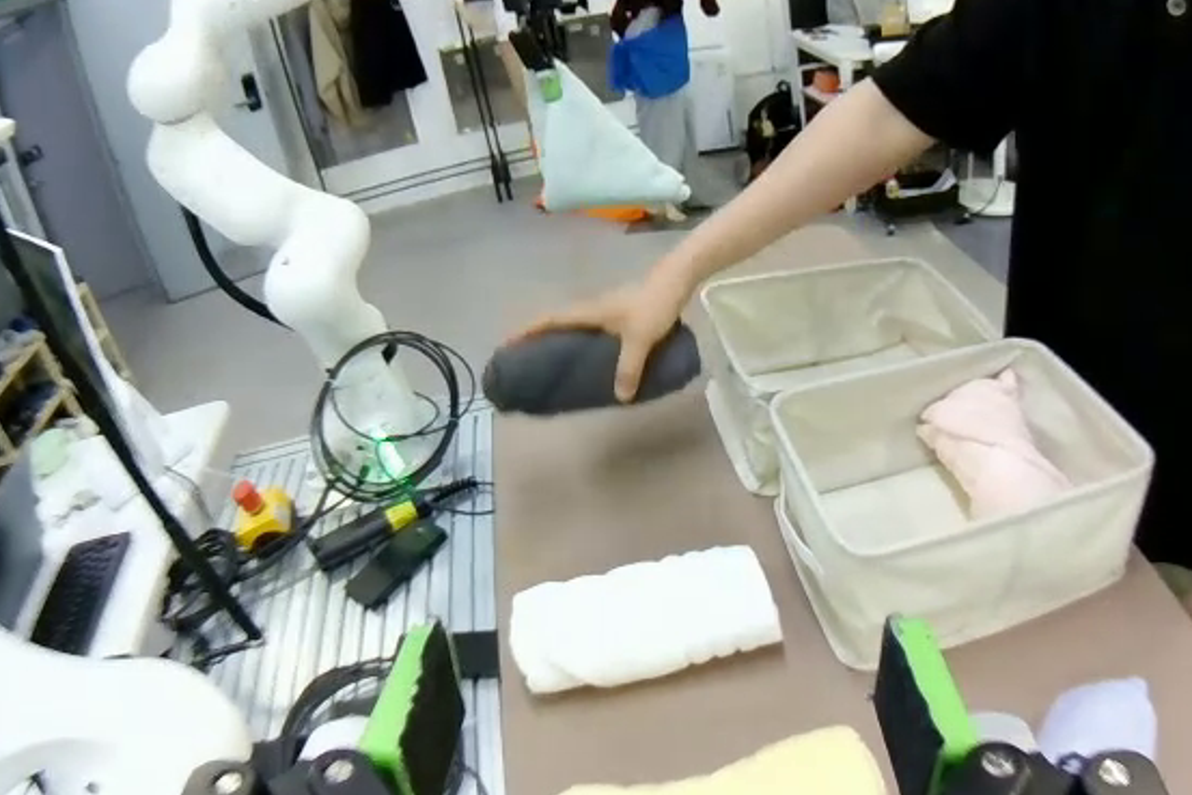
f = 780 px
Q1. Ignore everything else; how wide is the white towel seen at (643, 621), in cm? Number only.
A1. 9.5

